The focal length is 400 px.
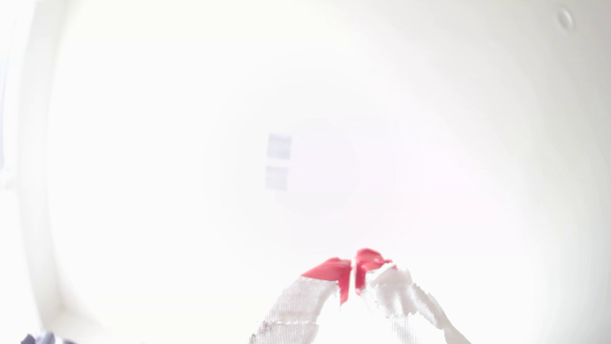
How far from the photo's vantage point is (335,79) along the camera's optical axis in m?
0.652

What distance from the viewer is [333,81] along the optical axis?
0.652 m

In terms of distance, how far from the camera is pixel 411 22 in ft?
2.056

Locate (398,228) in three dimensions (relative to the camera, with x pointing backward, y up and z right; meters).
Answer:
(-0.702, -0.088, 0.141)

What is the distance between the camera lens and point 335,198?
68.6cm

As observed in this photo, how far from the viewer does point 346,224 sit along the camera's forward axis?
0.696m

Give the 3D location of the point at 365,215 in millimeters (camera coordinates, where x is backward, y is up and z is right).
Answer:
(-693, -63, 78)

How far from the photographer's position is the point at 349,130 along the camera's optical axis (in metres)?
0.666

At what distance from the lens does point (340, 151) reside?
672 mm

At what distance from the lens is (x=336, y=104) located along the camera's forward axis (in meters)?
0.659

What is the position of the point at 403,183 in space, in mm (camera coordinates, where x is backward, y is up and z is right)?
(-685, -6, 146)

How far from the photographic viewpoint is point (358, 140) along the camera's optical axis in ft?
2.197
